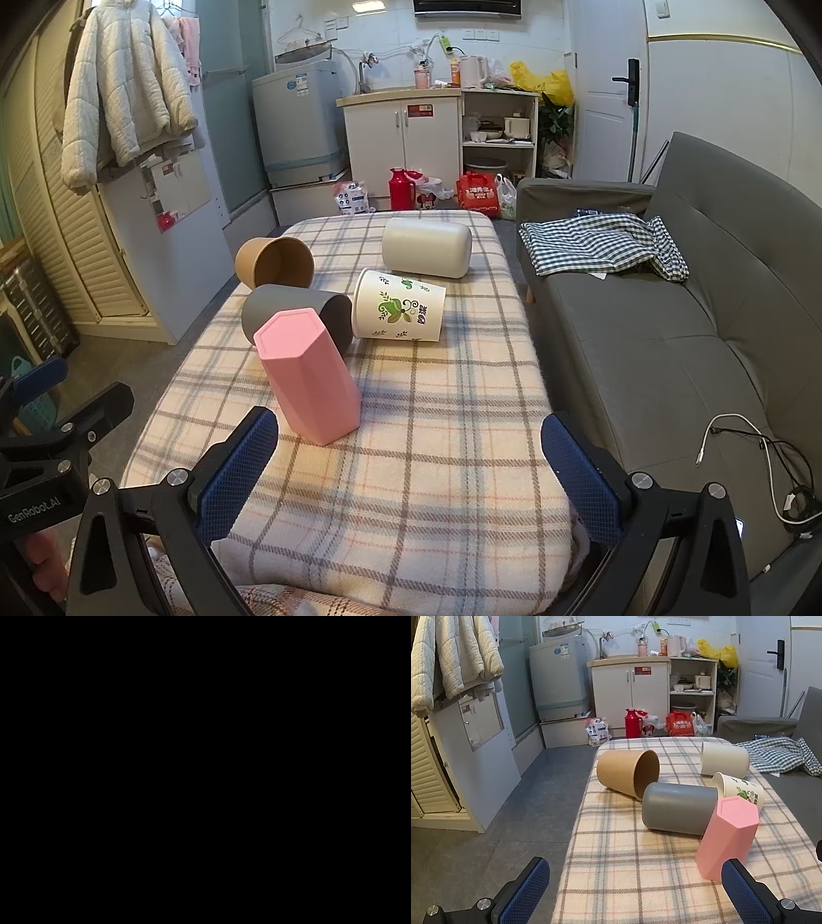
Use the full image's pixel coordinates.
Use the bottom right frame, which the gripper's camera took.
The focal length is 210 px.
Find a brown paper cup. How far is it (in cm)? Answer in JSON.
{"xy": [625, 772], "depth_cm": 33.5}
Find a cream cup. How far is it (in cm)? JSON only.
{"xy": [724, 762], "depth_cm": 39.1}
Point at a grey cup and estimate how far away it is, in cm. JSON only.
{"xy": [677, 812], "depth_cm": 26.8}
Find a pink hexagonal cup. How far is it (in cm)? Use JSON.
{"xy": [727, 839], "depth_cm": 19.9}
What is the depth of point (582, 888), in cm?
24.0
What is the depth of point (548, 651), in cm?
139.7
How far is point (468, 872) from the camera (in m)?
0.803
